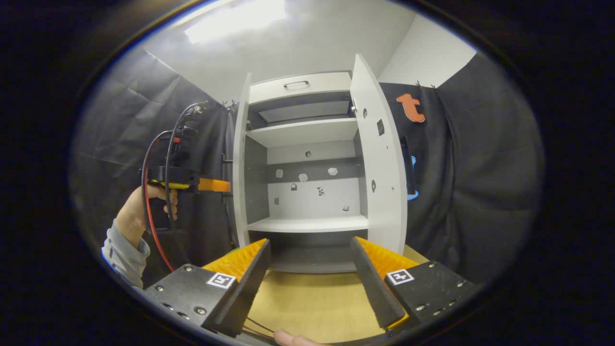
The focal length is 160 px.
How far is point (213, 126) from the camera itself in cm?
95.6

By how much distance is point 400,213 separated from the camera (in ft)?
0.818

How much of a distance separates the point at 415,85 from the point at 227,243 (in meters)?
2.117

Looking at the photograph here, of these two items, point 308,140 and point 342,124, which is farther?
point 308,140

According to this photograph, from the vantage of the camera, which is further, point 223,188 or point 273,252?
point 273,252

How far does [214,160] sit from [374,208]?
3.518ft

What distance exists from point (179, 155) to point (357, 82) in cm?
55.4

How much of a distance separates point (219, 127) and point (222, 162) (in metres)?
0.323

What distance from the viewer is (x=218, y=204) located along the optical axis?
3.210 feet

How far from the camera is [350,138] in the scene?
2.616 feet

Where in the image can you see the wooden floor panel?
(312,303)

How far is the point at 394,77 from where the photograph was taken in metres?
1.471

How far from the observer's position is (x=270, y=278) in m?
0.554

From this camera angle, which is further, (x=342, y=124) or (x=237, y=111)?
(x=237, y=111)

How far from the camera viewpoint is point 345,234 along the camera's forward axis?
805mm

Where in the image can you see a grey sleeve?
[123, 254]

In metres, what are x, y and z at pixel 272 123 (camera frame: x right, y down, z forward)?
(-0.219, -0.364, 0.871)

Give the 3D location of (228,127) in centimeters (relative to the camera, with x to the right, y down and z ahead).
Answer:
(-66.3, -46.4, 109.4)

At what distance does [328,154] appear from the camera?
841 mm
